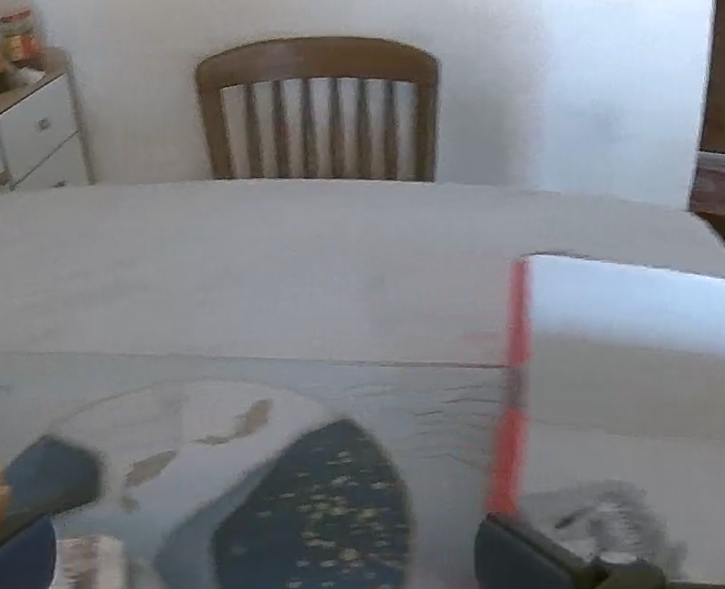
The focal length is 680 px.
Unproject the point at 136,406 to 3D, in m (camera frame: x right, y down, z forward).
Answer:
(-0.145, 0.071, 0.418)

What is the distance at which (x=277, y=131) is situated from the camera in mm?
1315

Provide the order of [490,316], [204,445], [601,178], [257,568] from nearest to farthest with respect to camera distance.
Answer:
[257,568] → [204,445] → [490,316] → [601,178]

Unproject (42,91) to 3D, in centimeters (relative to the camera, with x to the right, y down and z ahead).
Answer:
(-59.6, -40.3, 116.3)

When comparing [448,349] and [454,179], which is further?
[454,179]

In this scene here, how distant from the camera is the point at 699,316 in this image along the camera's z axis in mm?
340

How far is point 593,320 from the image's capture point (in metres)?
0.357

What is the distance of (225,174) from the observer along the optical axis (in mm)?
1333

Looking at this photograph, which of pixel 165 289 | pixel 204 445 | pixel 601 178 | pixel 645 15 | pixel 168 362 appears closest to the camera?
pixel 204 445

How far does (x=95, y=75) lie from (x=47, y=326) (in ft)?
3.192

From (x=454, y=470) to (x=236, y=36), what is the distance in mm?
1098

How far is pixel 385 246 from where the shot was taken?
1.923 ft

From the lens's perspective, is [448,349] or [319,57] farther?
[319,57]

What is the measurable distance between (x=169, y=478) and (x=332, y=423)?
0.338 feet

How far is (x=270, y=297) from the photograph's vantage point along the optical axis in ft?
1.717

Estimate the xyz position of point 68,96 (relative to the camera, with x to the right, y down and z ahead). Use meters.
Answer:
(-0.588, -0.421, 1.269)

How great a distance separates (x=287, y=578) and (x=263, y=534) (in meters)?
0.031

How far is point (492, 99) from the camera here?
1285 millimetres

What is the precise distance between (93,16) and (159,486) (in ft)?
3.839

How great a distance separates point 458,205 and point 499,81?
71.6 cm

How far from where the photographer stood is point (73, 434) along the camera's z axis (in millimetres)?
395

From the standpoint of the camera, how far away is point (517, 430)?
9.75 inches

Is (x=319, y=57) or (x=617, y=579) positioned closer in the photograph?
(x=617, y=579)
